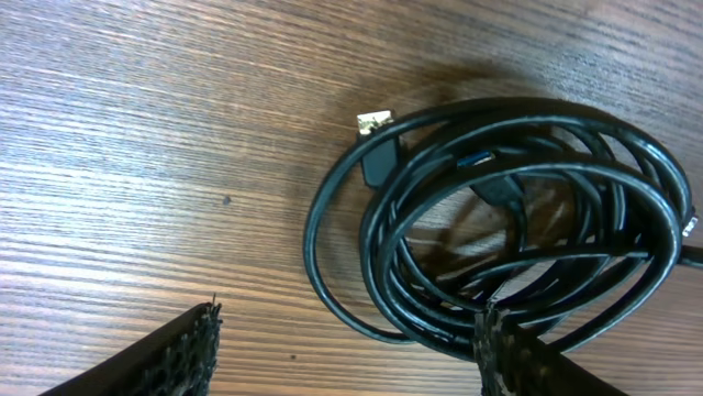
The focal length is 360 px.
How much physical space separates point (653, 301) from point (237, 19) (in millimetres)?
275

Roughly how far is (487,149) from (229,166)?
0.311ft

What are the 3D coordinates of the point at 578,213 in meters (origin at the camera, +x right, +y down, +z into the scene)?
(0.100, 0.006, 0.157)

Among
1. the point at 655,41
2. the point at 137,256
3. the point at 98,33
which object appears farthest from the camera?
the point at 137,256

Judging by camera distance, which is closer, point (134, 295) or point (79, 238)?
point (79, 238)

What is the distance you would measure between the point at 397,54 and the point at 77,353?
0.687 feet

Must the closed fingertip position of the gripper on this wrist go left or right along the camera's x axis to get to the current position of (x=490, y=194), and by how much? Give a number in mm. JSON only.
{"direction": "right", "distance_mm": 54}

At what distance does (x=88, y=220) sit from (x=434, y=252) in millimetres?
148

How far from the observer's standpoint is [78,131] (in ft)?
0.39

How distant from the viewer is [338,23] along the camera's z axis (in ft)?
0.37

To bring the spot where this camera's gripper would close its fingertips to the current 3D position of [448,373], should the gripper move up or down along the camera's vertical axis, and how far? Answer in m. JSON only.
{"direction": "down", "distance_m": 0.081}

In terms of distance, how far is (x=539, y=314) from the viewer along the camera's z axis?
158 millimetres

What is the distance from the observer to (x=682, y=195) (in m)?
0.12

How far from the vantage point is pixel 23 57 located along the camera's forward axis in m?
0.11

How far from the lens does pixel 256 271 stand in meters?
0.16

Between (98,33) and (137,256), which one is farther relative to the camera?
(137,256)

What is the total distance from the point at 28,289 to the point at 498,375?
7.44 inches

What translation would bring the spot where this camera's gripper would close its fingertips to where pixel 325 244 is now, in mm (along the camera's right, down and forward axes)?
(-11, -13, 65)

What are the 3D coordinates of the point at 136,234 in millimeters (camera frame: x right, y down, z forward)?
(-89, 15, 145)

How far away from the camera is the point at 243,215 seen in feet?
0.48

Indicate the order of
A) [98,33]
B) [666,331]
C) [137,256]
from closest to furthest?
[98,33] < [137,256] < [666,331]

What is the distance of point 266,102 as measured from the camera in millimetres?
123

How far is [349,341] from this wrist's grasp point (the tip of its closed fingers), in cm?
11.6

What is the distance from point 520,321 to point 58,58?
199 mm

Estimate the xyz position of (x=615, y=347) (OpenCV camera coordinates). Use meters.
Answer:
(0.182, 0.102, 0.243)

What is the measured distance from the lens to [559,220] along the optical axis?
170mm

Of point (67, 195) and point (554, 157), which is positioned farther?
point (67, 195)
